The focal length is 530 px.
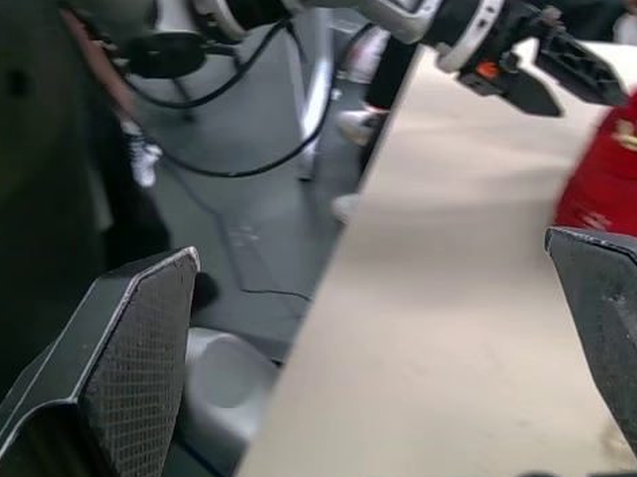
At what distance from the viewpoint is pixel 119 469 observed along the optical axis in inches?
2.66

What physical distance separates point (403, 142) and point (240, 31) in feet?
0.530

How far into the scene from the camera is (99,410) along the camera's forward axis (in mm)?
64

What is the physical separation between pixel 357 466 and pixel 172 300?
0.694ft

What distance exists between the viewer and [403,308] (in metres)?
0.333

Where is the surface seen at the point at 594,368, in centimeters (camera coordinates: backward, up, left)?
(-8.3, -2.1, -4.5)

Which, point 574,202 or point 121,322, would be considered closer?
point 121,322

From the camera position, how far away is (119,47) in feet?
1.246

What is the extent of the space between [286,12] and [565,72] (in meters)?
0.193

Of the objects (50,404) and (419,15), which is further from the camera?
(419,15)

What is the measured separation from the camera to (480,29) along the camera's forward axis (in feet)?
1.096

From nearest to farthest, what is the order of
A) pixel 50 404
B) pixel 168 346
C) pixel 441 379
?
pixel 50 404 → pixel 168 346 → pixel 441 379

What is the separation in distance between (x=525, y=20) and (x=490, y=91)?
0.170 ft

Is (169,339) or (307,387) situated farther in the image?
(307,387)

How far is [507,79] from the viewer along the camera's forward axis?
0.357 metres

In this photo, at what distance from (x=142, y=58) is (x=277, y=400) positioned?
26.1cm

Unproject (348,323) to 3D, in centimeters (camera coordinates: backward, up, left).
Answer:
(-32.9, -5.3, -1.9)

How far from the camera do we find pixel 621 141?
1.142 feet

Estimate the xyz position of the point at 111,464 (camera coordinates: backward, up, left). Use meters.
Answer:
(-0.066, -0.028, 0.026)

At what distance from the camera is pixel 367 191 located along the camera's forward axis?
1.347 ft

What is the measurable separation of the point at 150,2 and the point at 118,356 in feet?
1.130

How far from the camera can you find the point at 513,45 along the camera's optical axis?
344 millimetres

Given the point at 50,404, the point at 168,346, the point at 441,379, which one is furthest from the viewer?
the point at 441,379
